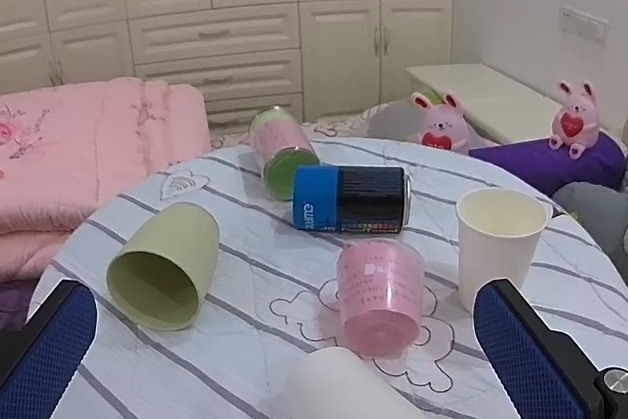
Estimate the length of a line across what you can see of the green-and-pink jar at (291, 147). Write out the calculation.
Actual size ≈ 5.9 cm
Edge pixels: (260, 163), (308, 139)
Apparent size = √((308 - 260)² + (163 - 139)²) = 54 px
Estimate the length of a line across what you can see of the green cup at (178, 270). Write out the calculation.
Actual size ≈ 7.1 cm
Edge pixels: (129, 239), (209, 290)
Apparent size = √((209 - 129)² + (290 - 239)²) = 95 px
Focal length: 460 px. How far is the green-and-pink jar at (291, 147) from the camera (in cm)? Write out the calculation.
Distance from the camera = focal length × actual size / apparent size = 460 × 5.9 / 54 = 50.3 cm
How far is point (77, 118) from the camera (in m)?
1.281
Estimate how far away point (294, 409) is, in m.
0.228
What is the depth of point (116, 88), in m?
1.567
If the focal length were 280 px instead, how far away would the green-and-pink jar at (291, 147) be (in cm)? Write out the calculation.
Distance from the camera = focal length × actual size / apparent size = 280 × 5.9 / 54 = 30.6 cm
